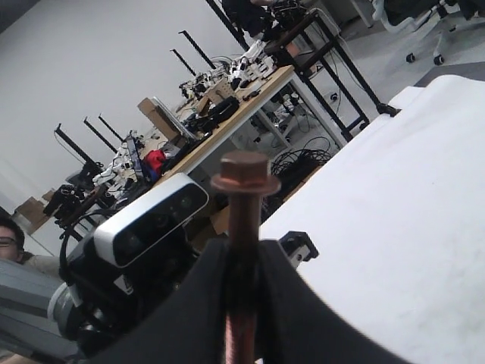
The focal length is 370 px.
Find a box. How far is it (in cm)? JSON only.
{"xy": [148, 109], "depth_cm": 204.7}
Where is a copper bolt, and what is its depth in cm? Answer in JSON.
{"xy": [245, 180], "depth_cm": 9.9}
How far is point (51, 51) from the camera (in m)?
3.538
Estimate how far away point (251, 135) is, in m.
3.572
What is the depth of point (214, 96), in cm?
209.3
